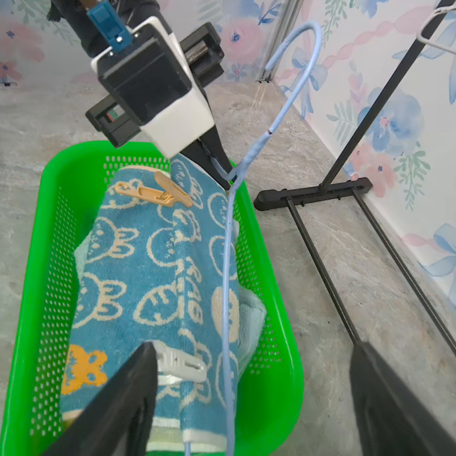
> From the camera's view, which way would the white clothespin at (182, 365) have to be slid to move it toward the gripper, right or left?
right
> If y grows downward from the top of the photo, does the white clothespin at (182, 365) have a bigger y than the tan clothespin at (154, 193)?
yes
